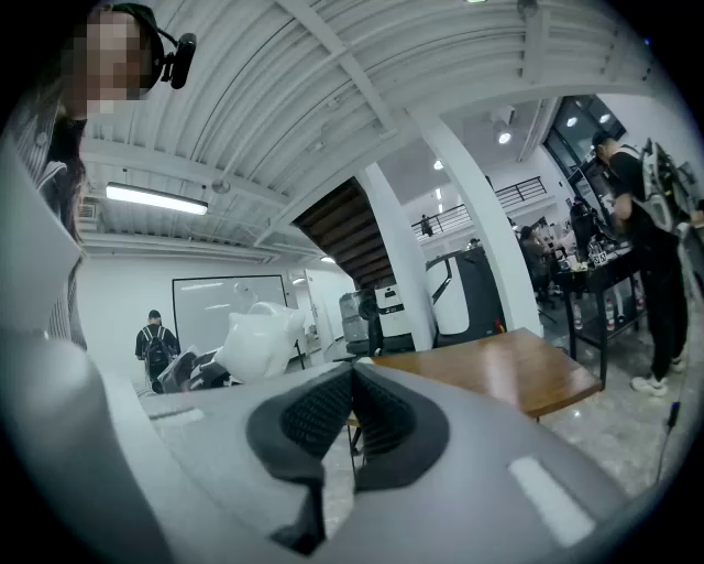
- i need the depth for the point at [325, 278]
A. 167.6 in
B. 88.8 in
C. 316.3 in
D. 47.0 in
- A
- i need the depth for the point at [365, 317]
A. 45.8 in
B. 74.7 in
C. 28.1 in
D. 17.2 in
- A
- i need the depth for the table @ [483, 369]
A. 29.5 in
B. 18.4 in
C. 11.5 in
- B
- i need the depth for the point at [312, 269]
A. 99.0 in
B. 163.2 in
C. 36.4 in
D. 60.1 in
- B
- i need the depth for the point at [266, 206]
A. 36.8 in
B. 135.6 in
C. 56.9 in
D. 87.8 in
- D
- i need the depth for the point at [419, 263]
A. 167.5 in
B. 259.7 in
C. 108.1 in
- C
